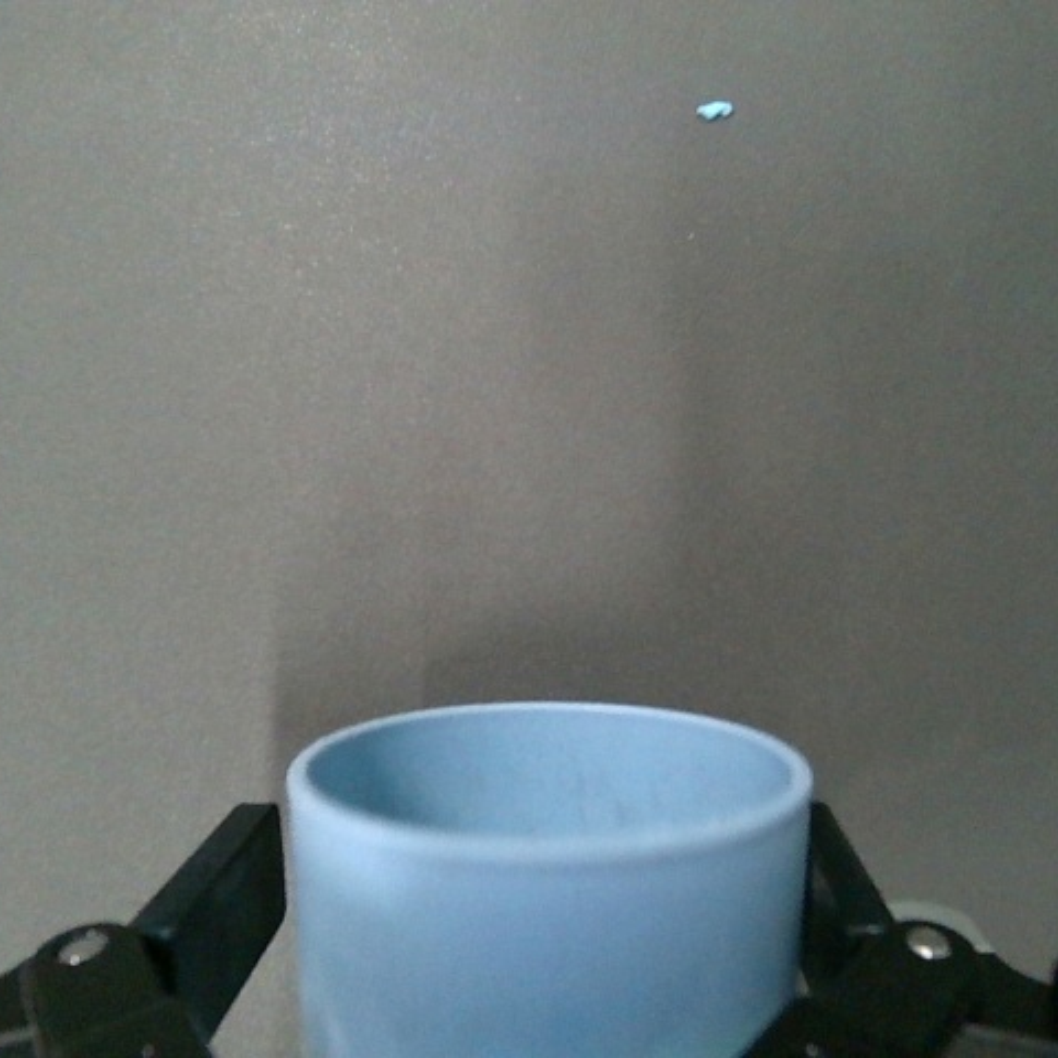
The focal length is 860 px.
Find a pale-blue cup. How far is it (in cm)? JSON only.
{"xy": [534, 880], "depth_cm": 10.5}
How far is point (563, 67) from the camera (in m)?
0.183
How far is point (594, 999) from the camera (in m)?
0.106
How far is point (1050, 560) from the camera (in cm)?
17.1
